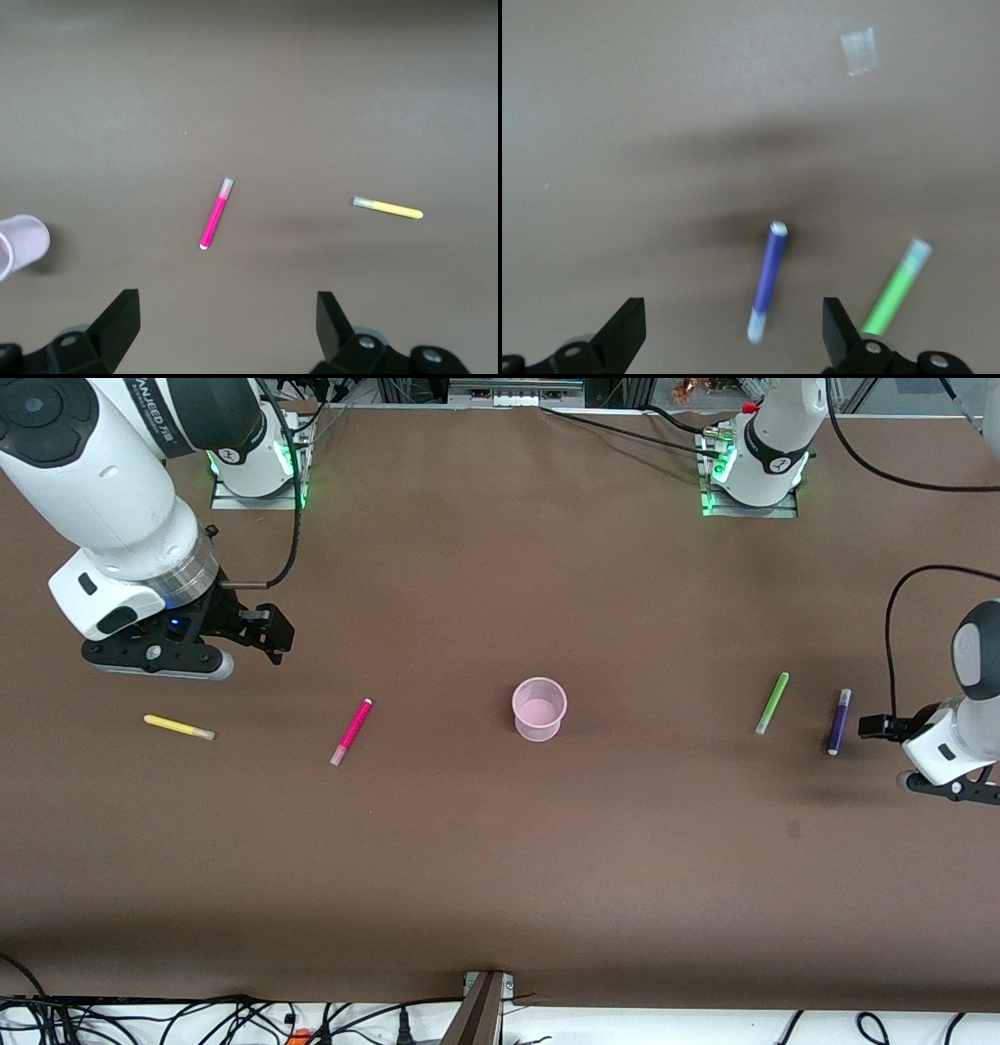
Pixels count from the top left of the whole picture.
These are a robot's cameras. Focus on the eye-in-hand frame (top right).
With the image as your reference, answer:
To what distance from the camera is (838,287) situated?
30.0cm

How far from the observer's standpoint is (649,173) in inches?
10.76

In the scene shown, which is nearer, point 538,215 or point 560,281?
point 538,215

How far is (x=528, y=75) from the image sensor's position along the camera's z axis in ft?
0.83

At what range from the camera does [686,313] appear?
12.60 inches

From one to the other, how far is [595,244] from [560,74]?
160mm

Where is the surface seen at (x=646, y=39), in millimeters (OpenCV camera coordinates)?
(-85, -120, 238)

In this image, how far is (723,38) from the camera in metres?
0.23

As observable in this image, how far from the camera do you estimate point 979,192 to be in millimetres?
263

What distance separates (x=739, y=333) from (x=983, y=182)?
278mm

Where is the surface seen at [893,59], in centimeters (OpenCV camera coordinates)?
(10.9, -10.2, 23.4)

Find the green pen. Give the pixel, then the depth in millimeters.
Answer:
(896, 296), 289 millimeters

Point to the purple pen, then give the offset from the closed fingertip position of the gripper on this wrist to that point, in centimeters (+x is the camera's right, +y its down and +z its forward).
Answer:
[767, 281], offset (2.4, 2.6, 13.2)

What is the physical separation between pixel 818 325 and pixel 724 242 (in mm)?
135

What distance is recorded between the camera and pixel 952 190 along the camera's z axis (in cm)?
26.4

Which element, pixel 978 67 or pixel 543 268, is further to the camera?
pixel 543 268

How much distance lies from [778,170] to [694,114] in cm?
8.6

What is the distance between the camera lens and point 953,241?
27.9 centimetres

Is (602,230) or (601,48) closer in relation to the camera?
(601,48)
